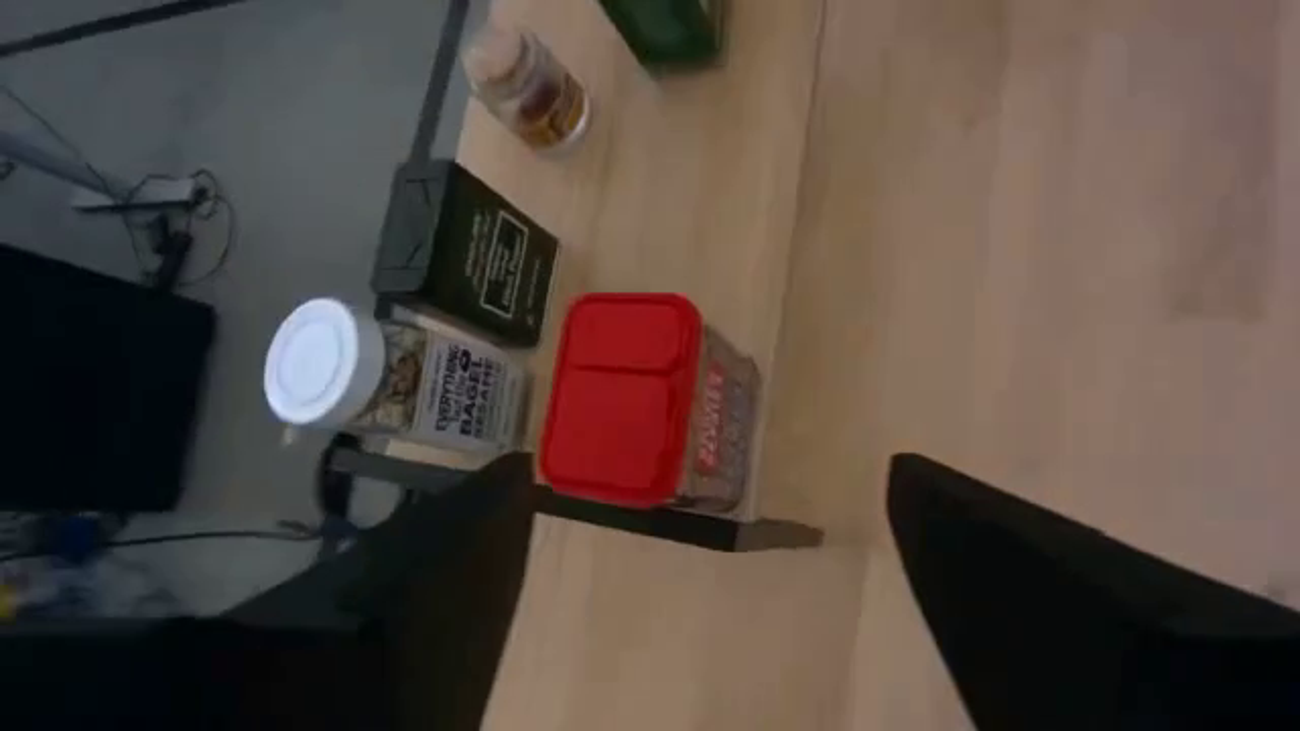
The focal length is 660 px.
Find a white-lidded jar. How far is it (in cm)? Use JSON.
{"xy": [323, 366], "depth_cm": 21.6}
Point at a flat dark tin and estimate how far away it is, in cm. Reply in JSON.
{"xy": [472, 256], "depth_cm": 26.4}
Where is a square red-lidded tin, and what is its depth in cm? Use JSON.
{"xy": [632, 396], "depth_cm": 19.9}
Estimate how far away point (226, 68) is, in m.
2.210
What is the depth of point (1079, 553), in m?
0.071
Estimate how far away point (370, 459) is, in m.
0.297
